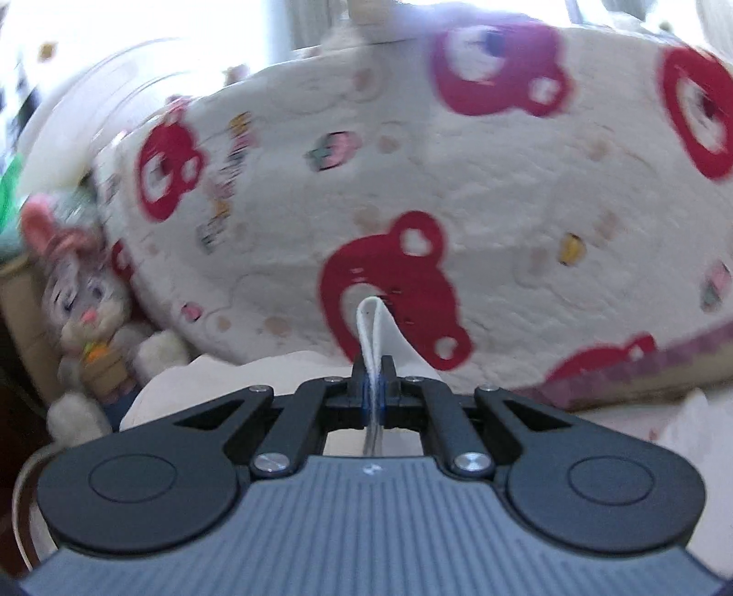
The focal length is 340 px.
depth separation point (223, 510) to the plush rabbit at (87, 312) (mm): 413
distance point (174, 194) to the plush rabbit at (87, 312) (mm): 274
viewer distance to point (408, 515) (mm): 48
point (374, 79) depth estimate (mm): 422
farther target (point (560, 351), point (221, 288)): point (221, 288)
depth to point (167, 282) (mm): 569
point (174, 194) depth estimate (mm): 545
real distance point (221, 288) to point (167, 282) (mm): 121
